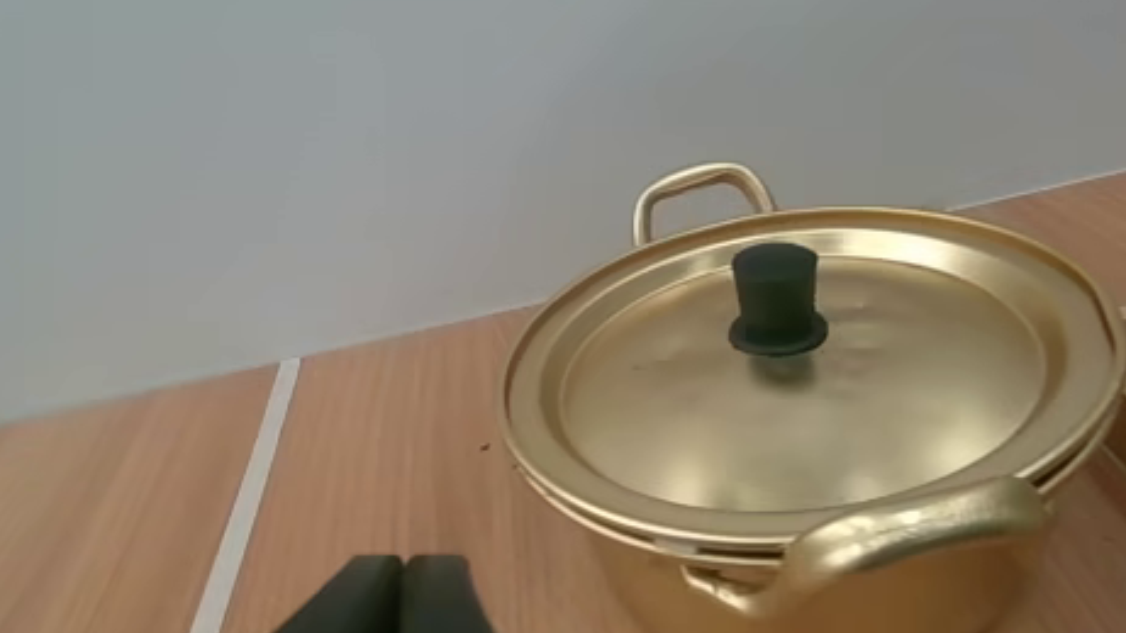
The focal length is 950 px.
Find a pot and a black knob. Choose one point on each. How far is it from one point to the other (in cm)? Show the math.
Pot: at (810, 422), depth ≈ 24.1 cm
Black knob: at (776, 273), depth ≈ 25.8 cm
Offset in the image plane ≈ 4.0 cm
Depth offset = 25.8 - 24.1 = 1.7 cm
Distance = √(offset in the image plane² + depth offset²) = √(4.0² + 1.7²) = 4.3 cm
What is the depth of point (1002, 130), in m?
0.449
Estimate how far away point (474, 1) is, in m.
0.411
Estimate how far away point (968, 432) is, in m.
0.226
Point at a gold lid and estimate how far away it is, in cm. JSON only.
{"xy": [966, 366], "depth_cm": 24.5}
